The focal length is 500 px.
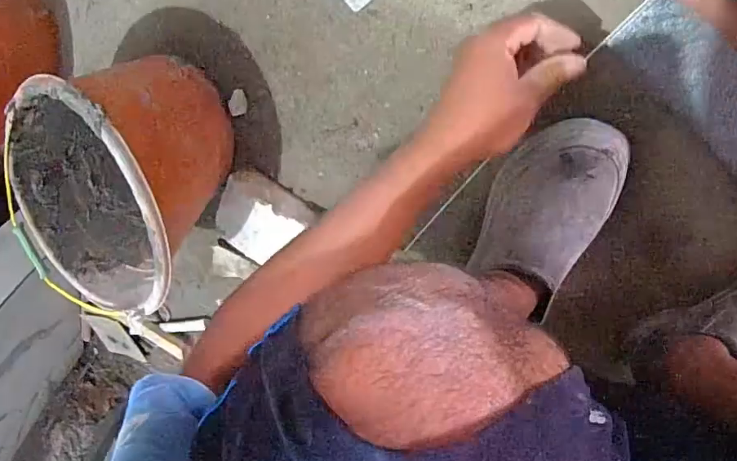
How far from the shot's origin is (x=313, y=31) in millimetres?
479

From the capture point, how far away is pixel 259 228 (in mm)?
593

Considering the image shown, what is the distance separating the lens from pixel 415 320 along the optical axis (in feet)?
0.480

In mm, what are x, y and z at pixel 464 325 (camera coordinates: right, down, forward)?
(29, 29, 150)

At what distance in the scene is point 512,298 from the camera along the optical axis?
1.513 feet

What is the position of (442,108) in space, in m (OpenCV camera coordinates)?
(0.046, -0.080, 0.319)

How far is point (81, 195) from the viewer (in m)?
0.595

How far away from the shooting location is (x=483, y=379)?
13.0cm

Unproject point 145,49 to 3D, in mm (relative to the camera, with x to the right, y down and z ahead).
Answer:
(-302, -226, 571)

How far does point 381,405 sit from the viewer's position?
0.118 metres

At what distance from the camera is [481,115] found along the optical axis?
0.305 m

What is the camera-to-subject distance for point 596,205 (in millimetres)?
410
